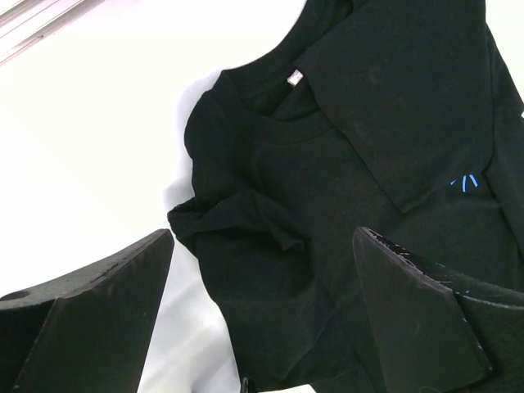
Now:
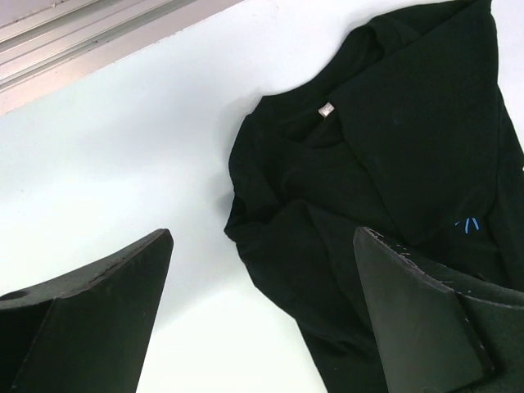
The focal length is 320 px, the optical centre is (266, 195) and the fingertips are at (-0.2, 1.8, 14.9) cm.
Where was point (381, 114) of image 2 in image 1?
[356, 75]
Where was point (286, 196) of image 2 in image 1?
[258, 174]
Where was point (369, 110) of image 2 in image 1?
[343, 72]
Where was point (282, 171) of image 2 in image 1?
[251, 149]
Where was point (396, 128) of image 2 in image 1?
[375, 88]
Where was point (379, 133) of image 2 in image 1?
[356, 96]
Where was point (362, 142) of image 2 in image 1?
[338, 108]
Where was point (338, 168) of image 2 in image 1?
[315, 139]
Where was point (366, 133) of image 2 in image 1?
[342, 97]
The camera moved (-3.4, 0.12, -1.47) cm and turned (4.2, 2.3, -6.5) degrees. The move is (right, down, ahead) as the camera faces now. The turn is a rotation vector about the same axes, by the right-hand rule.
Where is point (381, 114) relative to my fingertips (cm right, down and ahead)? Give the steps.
In image 1: (356, 75)
Lens distortion: small
Corrected for the turn = (356, 75) rotated by (-4.2, -2.3, 6.5) degrees = (352, 112)
Shift in x = 352 - 381 = -29 px
Pixels from centre = 352 - 266 = 86 px
Depth = (focal length * move right - pixels from centre * move ahead) / shift = (320 * (-3.4) - 86 * (-1.47)) / (-29) = (-1088 - (-126.42)) / (-29) = -961.58 / (-29) = 33.2 cm
Right of the camera = (x - centre x) * depth / focal length = (381 - 266) * 33.2 / 320 = 11.9 cm
Down from the camera = (y - centre y) * depth / focal length = (114 - 195) * 33.2 / 320 = -8.4 cm
Offset = (right, down, depth) - fingertips = (11.9, -8.4, 33.2) - (-0.2, 1.8, 14.9) = (12.1, -10.2, 18.3) cm
Between the fingers? no
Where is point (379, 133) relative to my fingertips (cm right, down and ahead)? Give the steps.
In image 1: (356, 96)
Lens distortion: small
Corrected for the turn = (356, 96) rotated by (-4.2, -2.3, 6.5) degrees = (350, 132)
Shift in x = 350 - 379 = -29 px
Pixels from centre = 350 - 266 = 84 px
Depth = (focal length * move right - pixels from centre * move ahead) / shift = (320 * (-3.4) - 84 * (-1.47)) / (-29) = (-1088 - (-123.48)) / (-29) = -964.52 / (-29) = 33.3 cm
Right of the camera = (x - centre x) * depth / focal length = (379 - 266) * 33.3 / 320 = 11.8 cm
Down from the camera = (y - centre y) * depth / focal length = (133 - 195) * 33.3 / 320 = -6.5 cm
Offset = (right, down, depth) - fingertips = (11.8, -6.5, 33.3) - (-0.2, 1.8, 14.9) = (12.0, -8.3, 18.4) cm
Between the fingers? no
